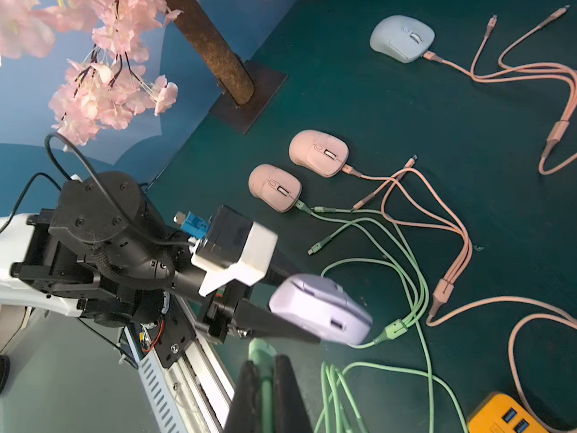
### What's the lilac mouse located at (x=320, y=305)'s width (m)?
My estimate is 0.04 metres.

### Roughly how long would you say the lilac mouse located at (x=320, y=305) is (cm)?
Approximately 7 centimetres.

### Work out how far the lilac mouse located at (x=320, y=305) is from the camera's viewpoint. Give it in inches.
8 inches or so.

